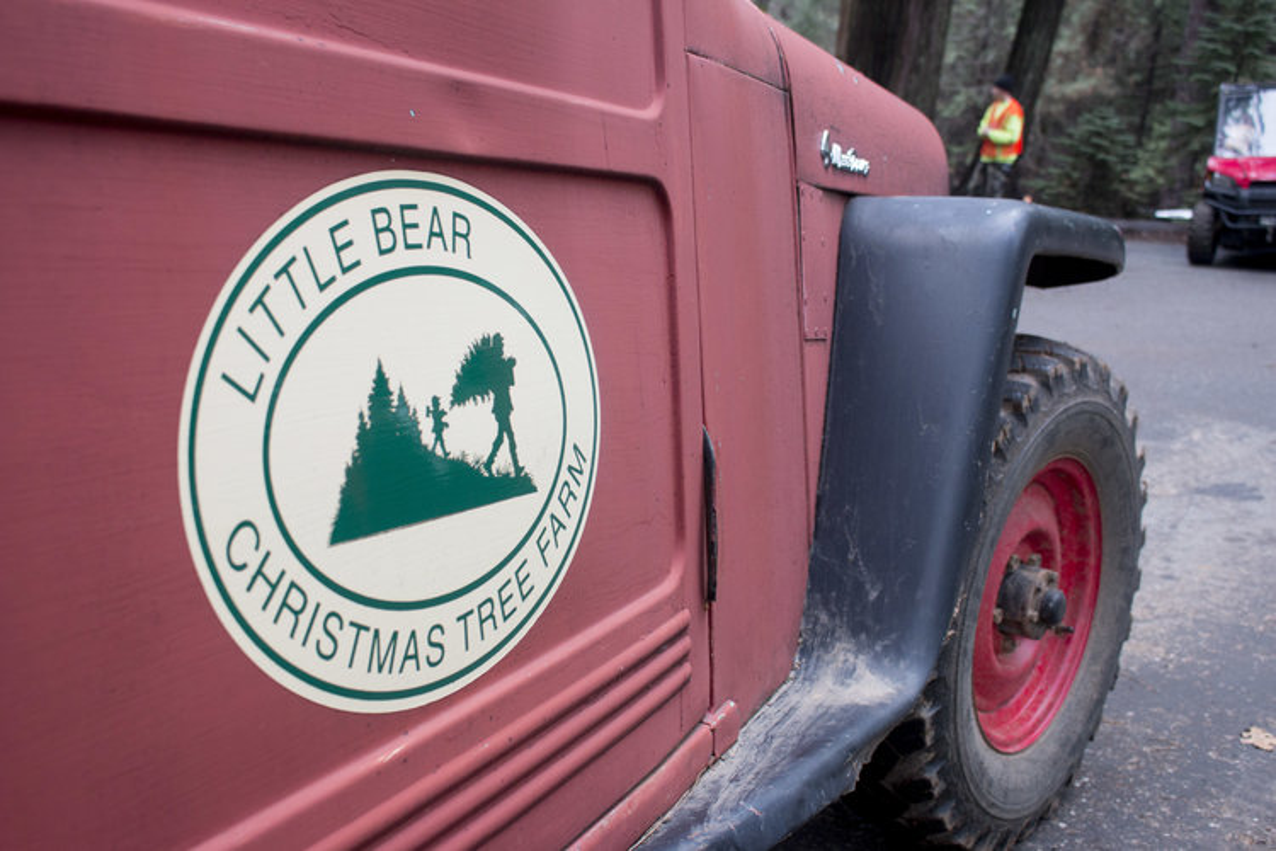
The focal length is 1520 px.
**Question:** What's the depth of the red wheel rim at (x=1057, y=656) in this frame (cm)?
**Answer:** 227.4 cm

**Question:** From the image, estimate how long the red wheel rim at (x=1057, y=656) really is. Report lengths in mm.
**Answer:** 430 mm

